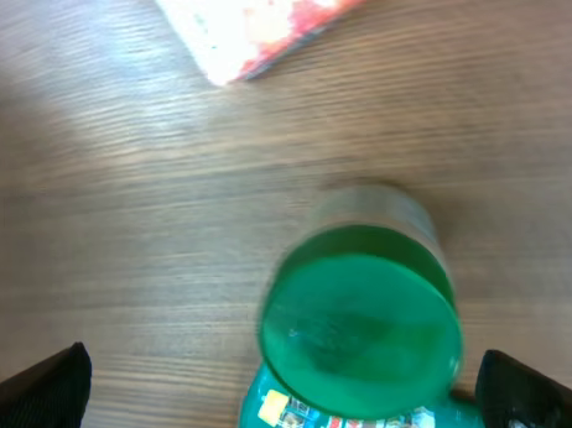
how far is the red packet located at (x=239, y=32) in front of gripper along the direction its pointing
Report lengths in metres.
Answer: 0.106 m more.
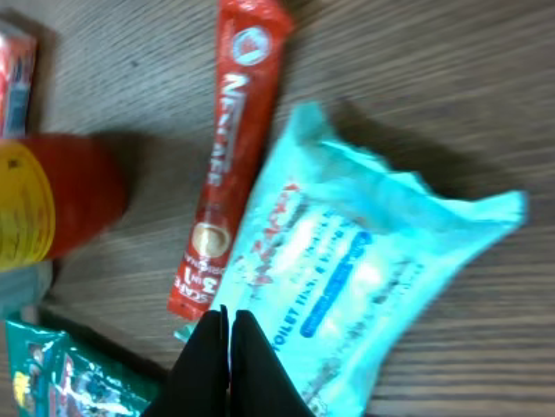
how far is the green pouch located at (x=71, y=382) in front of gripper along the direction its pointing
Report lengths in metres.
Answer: 0.113 m more.
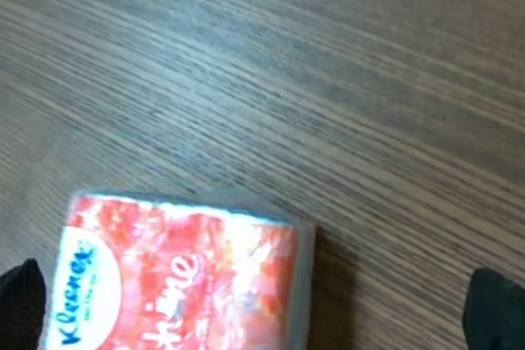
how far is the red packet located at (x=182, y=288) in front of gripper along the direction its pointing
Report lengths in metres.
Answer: 0.032 m more.
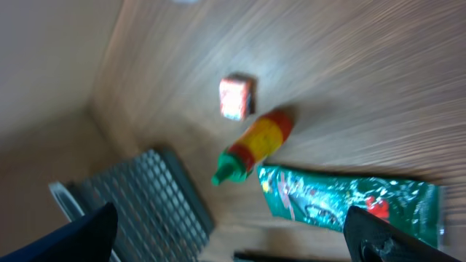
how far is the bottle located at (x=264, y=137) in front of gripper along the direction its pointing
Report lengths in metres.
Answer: 0.244 m more.
